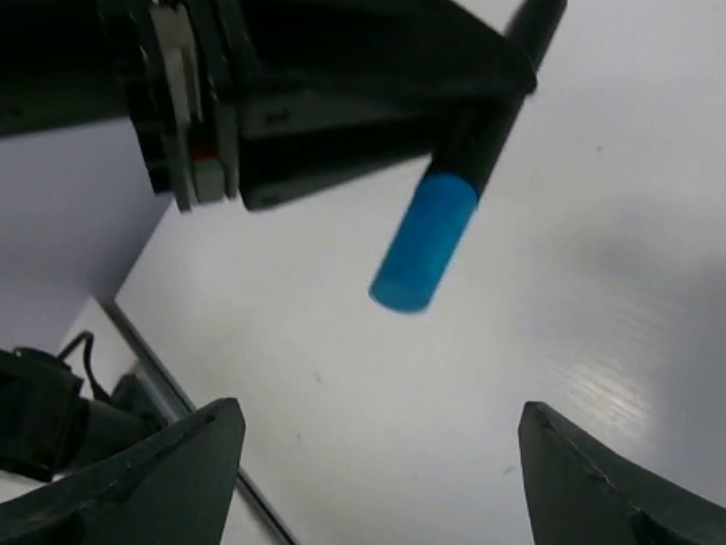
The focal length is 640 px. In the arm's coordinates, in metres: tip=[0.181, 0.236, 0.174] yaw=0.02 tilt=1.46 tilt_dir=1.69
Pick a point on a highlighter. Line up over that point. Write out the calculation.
Highlighter: at (453, 178)
Where the gripper would land: (646, 540)
Gap right in the picture ≈ 0.026 m (measured parallel to the ground, though from here the point appears left of the landing spot)
Gap up in the picture ≈ 0.058 m
Picture right, in the arm's axes = (cos(yaw), sin(yaw)) = (cos(0.02), sin(0.02)) = (1.000, 0.020)
Picture up, in the arm's axes = (-sin(yaw), cos(yaw)) = (-0.020, 1.000)
Move = gap right × picture right + gap up × picture up = 0.026 × (1.000, 0.020) + 0.058 × (-0.020, 1.000) = (0.025, 0.059) m
Target = tip + move = (0.181, 0.236) + (0.025, 0.059) = (0.206, 0.295) m
Length of the move = √(0.025² + 0.059²) = 0.064 m
Already lined up (within 0.02 m)? 0.064 ≥ 0.02, so no
